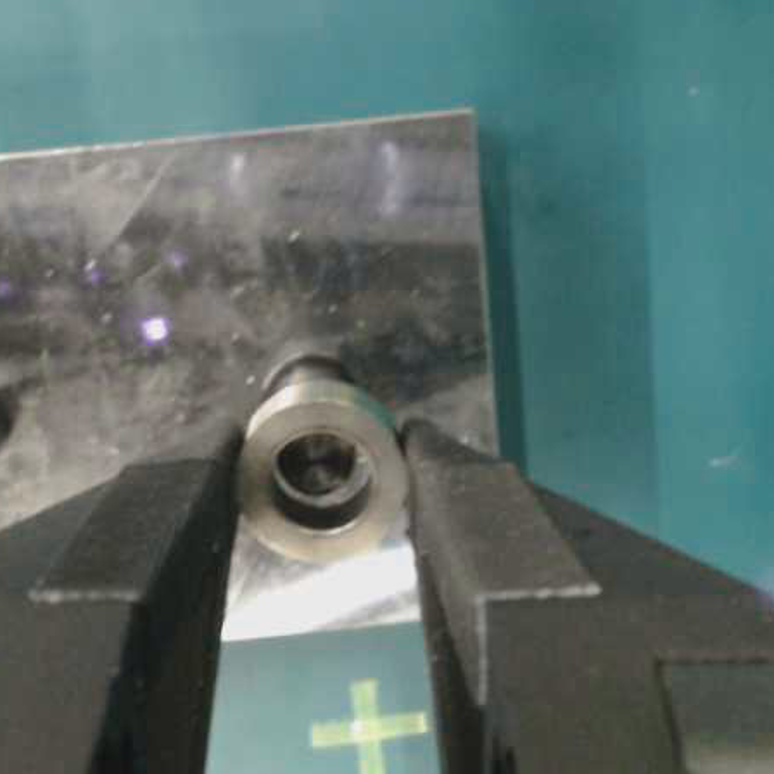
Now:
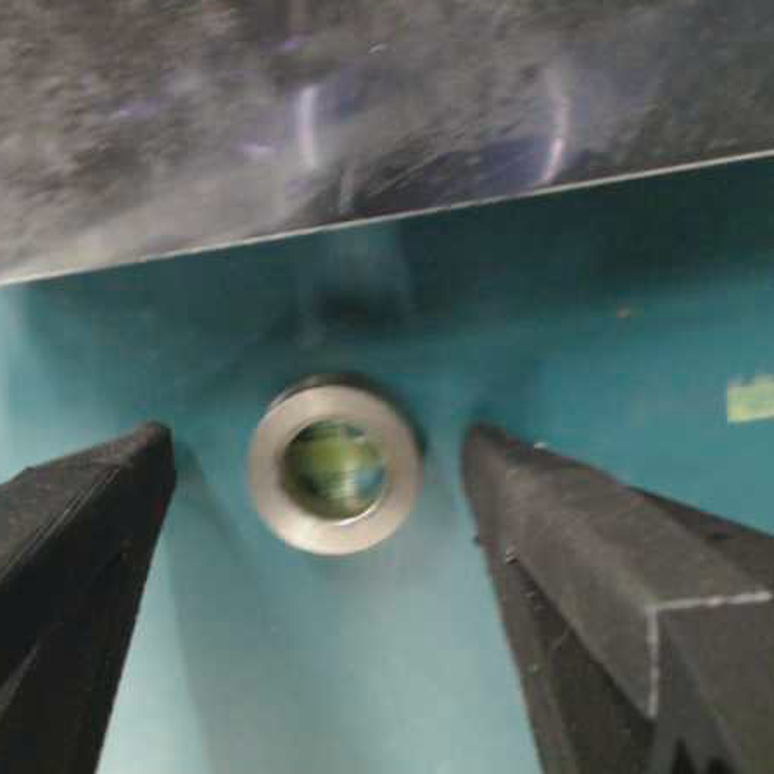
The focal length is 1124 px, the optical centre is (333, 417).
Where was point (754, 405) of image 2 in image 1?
[327, 737]
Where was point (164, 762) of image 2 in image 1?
out of view
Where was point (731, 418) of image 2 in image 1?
[314, 744]
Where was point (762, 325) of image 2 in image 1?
[331, 690]
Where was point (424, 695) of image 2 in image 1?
out of view
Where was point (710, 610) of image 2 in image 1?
on the gripper
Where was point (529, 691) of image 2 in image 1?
moved
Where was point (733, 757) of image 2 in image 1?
on the gripper
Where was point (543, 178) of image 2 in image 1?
hidden
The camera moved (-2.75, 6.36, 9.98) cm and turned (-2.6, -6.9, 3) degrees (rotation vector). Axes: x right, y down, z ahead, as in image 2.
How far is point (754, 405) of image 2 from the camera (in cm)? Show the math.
In image 1: (327, 737)
Lens distortion: small
Without the rotation = (327, 737) rotated by (2.6, 6.9, -3) degrees = (478, 681)
Parallax in x = 478 - 754 = -276 px
Pixels from centre = 478 - 333 = 145 px
Depth = (focal length * move right - pixels from centre * move ahead) / parallax = (1124 * (-2.75) - 145 * 9.98) / (-276) = (-3091 - 1447.1) / (-276) = -4538.1 / (-276) = 16.4 cm
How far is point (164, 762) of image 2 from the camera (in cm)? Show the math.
In image 1: out of view, so can't triangulate
Depth by eye ~ 18.6 cm
